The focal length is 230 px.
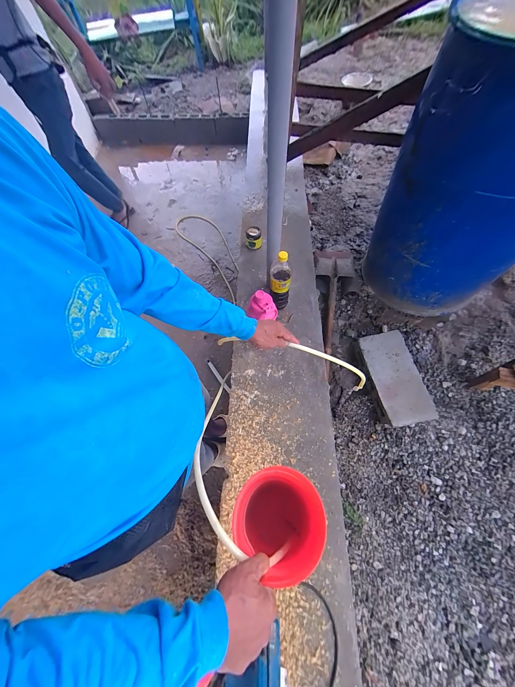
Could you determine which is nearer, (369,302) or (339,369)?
(339,369)

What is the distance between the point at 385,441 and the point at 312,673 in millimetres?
717

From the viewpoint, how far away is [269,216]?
2.357ft

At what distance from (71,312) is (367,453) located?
114.1cm

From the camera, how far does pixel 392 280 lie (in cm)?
112.1

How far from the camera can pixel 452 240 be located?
2.656ft

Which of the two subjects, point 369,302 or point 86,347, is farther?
point 369,302

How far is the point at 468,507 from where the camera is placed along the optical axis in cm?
86.3

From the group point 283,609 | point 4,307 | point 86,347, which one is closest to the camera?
point 4,307

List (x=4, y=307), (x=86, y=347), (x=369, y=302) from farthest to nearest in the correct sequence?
(x=369, y=302) → (x=86, y=347) → (x=4, y=307)

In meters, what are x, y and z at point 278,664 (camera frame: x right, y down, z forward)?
(0.045, 0.704, 0.515)

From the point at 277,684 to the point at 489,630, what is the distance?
2.696 feet

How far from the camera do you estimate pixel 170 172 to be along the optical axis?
2285 millimetres

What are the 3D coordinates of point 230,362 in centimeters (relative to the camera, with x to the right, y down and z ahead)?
(-15.7, 10.8, 134.9)

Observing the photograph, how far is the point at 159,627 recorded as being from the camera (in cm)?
25.9

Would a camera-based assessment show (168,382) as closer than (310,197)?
Yes

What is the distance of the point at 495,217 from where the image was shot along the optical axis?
0.703 m

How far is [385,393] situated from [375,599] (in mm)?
733

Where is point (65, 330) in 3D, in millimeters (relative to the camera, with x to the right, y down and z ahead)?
(-158, -11, 193)

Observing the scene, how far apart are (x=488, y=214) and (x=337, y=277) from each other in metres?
0.655

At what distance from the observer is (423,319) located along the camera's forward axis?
121.3 centimetres

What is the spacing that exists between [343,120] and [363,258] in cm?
65.9

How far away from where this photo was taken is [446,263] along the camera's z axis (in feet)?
2.871
